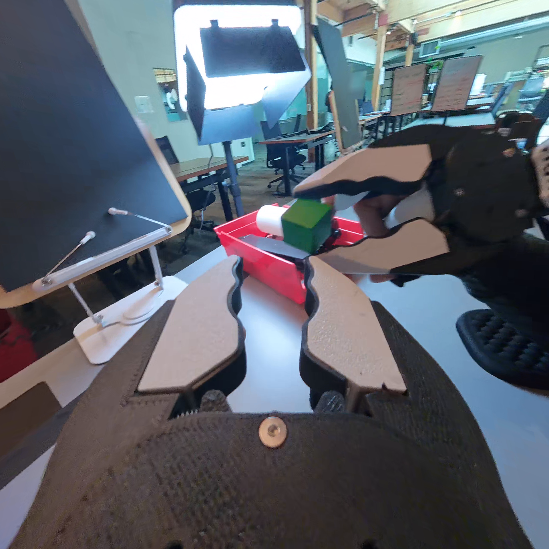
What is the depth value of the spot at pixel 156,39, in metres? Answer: 3.894 metres
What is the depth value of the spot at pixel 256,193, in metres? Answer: 3.871 metres
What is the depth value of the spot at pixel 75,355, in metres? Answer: 0.420 metres
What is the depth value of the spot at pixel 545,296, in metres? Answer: 0.233 metres
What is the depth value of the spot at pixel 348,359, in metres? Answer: 0.070 metres
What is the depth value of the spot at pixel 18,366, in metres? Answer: 1.246 metres
